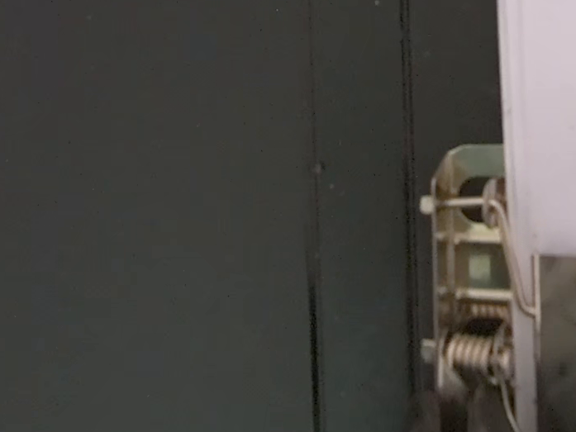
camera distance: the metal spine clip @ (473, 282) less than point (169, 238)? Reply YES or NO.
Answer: YES
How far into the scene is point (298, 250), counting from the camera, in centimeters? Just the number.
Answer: 11.5
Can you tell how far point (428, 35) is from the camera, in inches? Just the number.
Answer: 3.8
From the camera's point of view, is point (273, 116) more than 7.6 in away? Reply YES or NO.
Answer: NO
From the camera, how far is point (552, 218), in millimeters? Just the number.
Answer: 86
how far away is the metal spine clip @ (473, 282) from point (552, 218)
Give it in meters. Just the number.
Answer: 0.018
